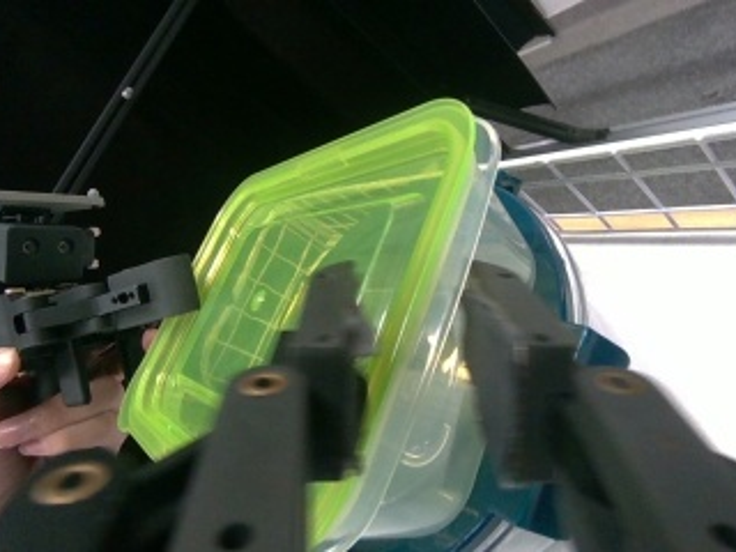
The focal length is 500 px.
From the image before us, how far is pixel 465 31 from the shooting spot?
1.309m

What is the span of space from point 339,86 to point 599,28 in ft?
3.186

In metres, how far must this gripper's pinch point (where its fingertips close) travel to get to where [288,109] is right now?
1.328

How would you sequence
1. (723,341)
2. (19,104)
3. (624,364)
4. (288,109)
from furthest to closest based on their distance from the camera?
1. (288,109)
2. (19,104)
3. (723,341)
4. (624,364)

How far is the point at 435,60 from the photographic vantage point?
56.02 inches

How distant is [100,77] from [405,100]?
814 mm

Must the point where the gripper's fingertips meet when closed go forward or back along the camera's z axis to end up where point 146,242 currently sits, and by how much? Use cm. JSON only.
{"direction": "forward", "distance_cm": 104.1}

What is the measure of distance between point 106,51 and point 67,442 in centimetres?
107.5

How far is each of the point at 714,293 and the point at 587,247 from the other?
56mm

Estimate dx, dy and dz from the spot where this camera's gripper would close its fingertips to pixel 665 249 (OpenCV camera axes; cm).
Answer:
(10.4, -1.9, 7.7)

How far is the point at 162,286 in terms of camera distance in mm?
203

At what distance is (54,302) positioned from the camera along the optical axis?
21.6 centimetres

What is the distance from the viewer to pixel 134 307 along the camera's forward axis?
21.0cm

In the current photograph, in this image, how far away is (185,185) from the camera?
47.09 inches

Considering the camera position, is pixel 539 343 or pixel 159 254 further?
pixel 159 254

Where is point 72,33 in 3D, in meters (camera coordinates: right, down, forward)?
(-0.617, -0.506, 1.034)

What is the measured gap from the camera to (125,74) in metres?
1.093

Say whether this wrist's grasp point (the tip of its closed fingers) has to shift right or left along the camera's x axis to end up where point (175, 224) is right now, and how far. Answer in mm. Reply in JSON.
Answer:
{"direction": "left", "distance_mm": 468}

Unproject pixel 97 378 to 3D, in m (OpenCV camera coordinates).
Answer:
(-0.142, 0.054, 0.261)

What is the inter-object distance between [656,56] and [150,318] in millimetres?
1683

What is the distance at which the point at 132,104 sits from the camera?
108.6 centimetres

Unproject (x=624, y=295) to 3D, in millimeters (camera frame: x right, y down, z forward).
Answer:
(99, 8, 193)

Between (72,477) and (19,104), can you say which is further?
(19,104)

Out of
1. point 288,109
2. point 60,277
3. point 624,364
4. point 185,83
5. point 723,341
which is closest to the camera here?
point 624,364

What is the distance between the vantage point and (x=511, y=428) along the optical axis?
2.94 inches

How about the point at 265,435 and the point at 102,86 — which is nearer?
the point at 265,435

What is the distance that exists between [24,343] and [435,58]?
1.408 meters
